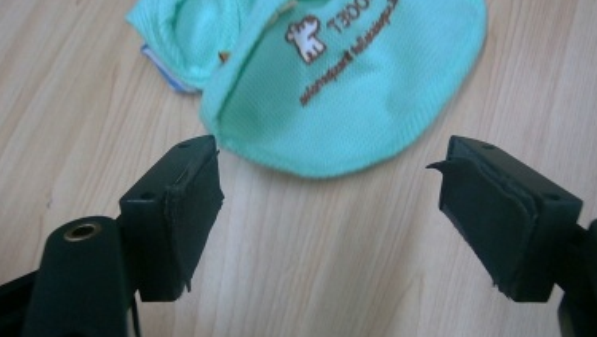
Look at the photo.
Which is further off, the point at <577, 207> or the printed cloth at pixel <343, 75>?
the printed cloth at pixel <343, 75>
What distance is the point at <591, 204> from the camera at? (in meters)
0.164 m
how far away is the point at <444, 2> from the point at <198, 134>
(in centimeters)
16.8 cm
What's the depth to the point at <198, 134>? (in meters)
0.219 m
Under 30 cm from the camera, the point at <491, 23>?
yes
